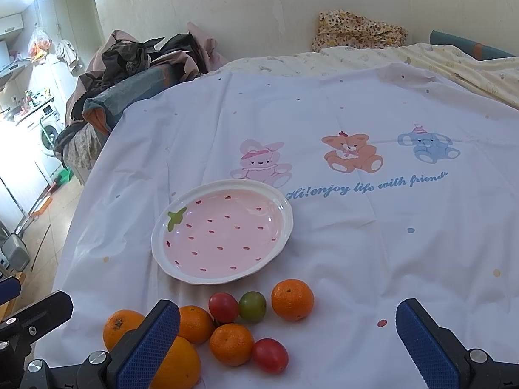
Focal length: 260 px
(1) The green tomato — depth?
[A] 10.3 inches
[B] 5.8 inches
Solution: [A]
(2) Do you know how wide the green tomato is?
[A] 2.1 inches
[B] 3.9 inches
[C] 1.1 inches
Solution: [C]
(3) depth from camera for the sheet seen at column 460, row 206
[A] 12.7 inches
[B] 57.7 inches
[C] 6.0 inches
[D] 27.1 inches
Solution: [A]
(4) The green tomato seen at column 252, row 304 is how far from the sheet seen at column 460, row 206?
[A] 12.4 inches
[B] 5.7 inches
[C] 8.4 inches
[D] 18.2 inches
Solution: [A]
